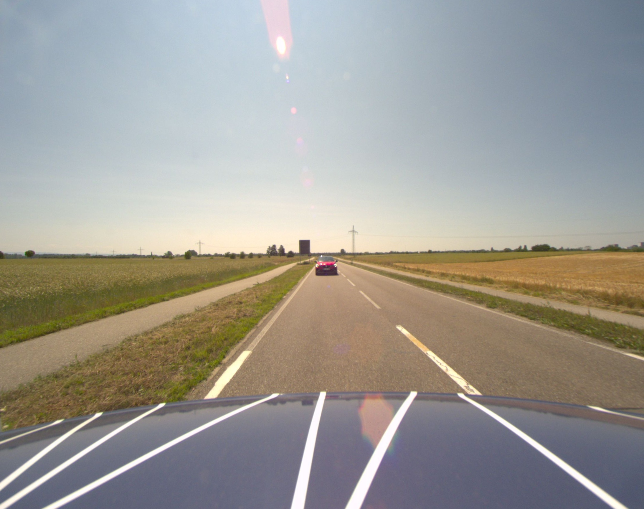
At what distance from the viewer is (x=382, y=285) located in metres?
14.3

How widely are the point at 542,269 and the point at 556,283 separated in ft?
66.8

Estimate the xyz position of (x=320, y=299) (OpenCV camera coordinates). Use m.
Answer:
(-0.05, 1.71, 10.16)

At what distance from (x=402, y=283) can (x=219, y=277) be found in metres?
15.5

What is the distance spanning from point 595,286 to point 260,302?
15.1 metres

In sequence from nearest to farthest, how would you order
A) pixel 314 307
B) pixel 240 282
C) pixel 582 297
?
pixel 314 307
pixel 582 297
pixel 240 282

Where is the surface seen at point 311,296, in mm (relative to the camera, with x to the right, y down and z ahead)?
(-431, 1745, 11172)

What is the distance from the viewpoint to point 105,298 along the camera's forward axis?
37.0ft

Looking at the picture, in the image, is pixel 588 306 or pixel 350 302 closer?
pixel 350 302

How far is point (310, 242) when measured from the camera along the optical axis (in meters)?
56.1

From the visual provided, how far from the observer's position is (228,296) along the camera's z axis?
13.4 meters

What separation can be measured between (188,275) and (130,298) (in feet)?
19.3

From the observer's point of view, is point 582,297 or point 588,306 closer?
point 588,306

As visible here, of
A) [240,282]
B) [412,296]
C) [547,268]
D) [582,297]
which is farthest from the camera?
[547,268]

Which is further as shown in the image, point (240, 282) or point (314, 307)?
point (240, 282)

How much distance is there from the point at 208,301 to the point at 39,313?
537cm

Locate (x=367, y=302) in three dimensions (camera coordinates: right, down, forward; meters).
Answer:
(1.57, 1.67, 9.30)

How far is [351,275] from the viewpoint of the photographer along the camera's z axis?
21.2 meters

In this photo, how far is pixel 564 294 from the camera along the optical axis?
12773mm

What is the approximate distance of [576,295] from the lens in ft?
40.4

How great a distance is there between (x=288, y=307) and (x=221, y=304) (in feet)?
10.4

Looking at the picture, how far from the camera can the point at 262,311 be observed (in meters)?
8.09

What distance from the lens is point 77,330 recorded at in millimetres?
7845
